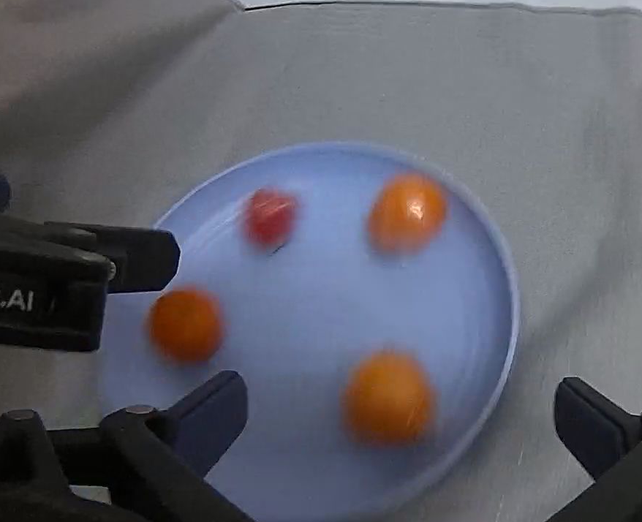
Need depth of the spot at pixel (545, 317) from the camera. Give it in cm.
23.9 cm.
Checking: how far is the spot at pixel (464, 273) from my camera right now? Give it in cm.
25.2 cm.
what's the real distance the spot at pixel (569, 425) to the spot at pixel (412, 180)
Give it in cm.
17.1 cm.
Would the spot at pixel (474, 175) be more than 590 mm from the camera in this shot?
No.
